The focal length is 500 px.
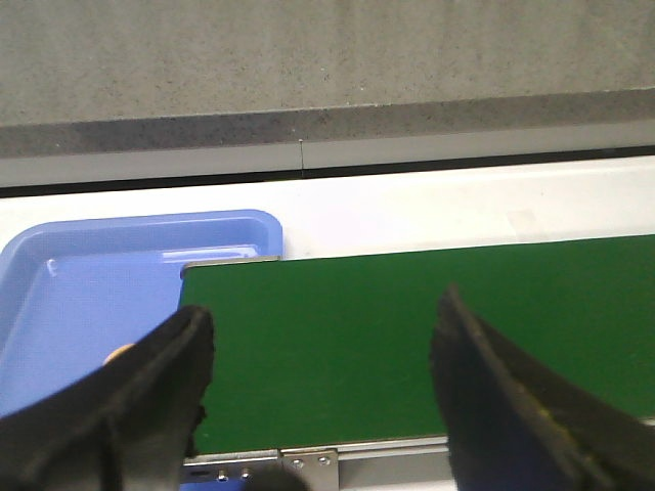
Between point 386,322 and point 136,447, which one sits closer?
point 136,447

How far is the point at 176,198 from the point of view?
1.876 feet

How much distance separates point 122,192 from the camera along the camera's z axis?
0.581 m

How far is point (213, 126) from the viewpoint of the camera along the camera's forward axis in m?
0.530

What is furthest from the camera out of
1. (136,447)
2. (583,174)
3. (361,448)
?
(583,174)

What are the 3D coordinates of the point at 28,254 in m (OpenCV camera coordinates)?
(-0.288, 0.030, 0.486)

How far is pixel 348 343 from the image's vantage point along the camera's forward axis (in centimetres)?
35.2

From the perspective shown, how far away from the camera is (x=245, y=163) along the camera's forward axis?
0.575 m

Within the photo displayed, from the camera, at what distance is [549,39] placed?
618 millimetres

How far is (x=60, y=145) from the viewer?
1.755 ft

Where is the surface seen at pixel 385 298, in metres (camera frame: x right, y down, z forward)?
(0.043, 0.057, 0.379)

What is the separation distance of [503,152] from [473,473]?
54.0 cm

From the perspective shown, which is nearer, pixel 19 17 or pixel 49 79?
pixel 49 79

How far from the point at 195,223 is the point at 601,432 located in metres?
0.463

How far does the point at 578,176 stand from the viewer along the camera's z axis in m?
0.573

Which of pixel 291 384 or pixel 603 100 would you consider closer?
pixel 291 384

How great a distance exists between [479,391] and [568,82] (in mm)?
538

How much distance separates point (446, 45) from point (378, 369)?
0.437 m

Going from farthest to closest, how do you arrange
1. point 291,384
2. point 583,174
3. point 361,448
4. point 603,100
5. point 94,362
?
point 583,174, point 603,100, point 94,362, point 291,384, point 361,448

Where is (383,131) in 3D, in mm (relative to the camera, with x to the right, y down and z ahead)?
(60, -100, 550)

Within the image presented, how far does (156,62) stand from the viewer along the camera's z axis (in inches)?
23.68

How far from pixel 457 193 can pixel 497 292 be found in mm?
202

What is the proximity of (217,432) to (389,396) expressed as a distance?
10.9cm
